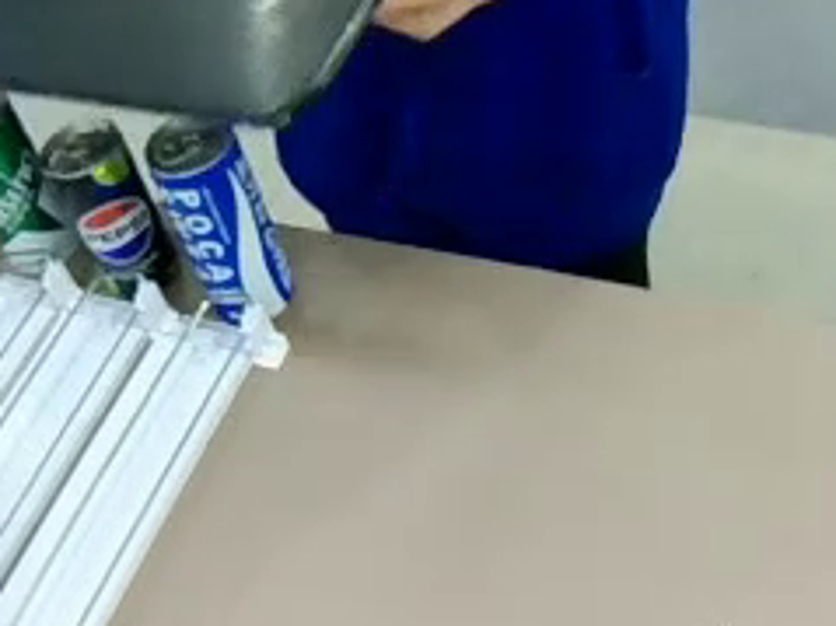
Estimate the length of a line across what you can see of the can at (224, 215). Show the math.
True size ≈ 5.1 cm
Edges: (179, 236), (262, 199)
Size in pixels = sqrt((262 - 179)^2 + (236 - 199)^2) = 91 px
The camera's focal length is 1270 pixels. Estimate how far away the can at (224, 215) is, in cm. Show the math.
Depth = focal length * true size / size in pixels = 1270 * 5.1 / 91 = 71.2 cm
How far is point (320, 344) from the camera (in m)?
0.74
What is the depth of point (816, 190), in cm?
188.7
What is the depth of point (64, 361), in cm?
76.1
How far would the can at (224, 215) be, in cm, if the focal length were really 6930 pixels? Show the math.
Depth = focal length * true size / size in pixels = 6930 * 5.1 / 91 = 388.4 cm
